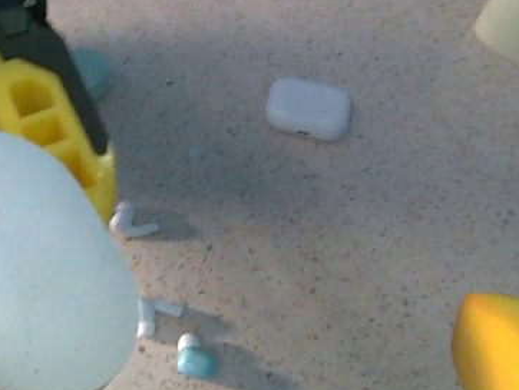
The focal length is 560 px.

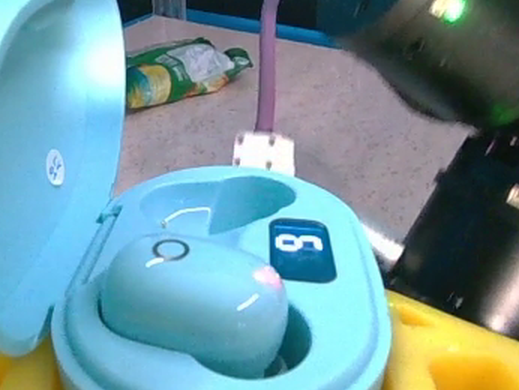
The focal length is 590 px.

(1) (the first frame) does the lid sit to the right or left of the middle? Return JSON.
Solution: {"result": "left"}
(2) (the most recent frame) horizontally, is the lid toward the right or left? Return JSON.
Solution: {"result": "left"}
